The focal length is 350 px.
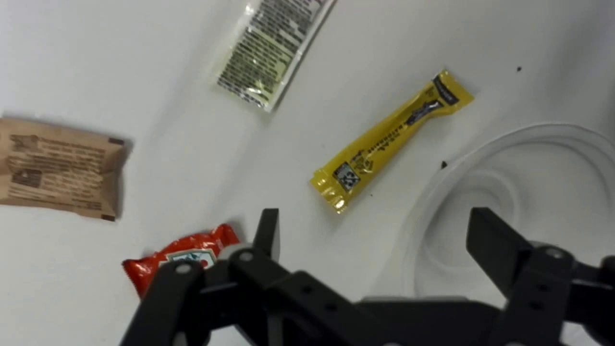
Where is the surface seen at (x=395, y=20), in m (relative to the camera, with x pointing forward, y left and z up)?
(0.200, -0.048, 0.088)

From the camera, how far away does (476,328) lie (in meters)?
0.085

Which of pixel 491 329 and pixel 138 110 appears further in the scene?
pixel 138 110

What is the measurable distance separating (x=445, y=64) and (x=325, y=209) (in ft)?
0.380

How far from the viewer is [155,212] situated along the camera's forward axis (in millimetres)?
205

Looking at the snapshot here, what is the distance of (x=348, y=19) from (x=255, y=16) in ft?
0.166

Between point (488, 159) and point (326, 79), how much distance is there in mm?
125

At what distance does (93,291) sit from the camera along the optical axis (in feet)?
0.695

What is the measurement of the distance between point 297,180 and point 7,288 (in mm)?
176

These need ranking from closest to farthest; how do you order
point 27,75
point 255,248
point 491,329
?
point 491,329 → point 255,248 → point 27,75

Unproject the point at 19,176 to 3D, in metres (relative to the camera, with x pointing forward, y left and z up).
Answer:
(0.178, 0.147, -0.001)

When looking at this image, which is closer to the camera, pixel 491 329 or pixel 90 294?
pixel 491 329

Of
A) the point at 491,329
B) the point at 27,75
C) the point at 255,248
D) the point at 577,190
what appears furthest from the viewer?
the point at 577,190

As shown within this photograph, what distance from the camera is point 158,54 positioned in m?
0.180

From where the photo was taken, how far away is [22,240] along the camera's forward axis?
0.637 feet

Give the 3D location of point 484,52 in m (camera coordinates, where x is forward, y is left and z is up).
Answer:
(0.217, -0.107, 0.076)

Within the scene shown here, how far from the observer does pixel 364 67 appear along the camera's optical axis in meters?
0.205

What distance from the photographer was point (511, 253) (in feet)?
0.417

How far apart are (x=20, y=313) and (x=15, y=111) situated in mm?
119

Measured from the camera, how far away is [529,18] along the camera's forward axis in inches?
8.53

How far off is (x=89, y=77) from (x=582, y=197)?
32.7 cm

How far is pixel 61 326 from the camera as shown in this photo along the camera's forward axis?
21.4 centimetres

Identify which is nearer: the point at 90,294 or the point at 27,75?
the point at 27,75
